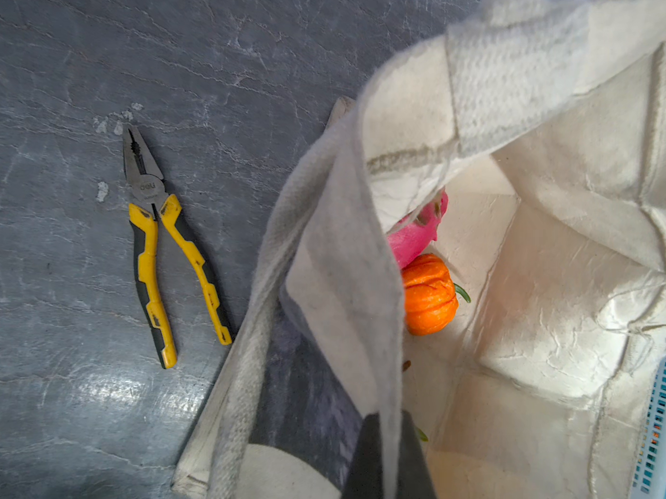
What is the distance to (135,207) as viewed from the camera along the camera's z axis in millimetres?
271

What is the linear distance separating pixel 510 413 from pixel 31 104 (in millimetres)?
439

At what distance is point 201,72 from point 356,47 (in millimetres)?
153

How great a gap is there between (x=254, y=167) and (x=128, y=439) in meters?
0.235

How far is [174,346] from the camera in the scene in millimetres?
286

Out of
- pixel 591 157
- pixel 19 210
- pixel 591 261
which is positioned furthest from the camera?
pixel 19 210

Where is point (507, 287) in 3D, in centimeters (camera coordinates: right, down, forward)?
(16.9, 3.5, 28.6)

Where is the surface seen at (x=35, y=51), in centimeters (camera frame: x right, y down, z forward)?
(-20.9, -13.2, 26.6)

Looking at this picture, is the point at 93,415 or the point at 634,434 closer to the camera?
the point at 634,434

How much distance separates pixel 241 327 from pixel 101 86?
209mm

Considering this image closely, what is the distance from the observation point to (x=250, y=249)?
1.014ft

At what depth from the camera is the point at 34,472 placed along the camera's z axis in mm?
270

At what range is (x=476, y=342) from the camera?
1.026 ft

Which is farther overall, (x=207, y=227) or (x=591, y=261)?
(x=207, y=227)

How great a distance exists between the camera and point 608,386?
223mm

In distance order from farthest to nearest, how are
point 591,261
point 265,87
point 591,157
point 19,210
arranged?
point 265,87 → point 19,210 → point 591,261 → point 591,157

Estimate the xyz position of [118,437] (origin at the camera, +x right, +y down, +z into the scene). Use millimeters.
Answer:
(-168, 141, 283)

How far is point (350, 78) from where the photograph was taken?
336mm

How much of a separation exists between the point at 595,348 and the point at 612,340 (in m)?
0.015

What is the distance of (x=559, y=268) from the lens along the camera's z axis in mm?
234

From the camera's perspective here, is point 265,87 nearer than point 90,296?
No

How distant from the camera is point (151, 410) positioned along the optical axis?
29.0cm

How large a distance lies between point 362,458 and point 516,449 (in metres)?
0.246
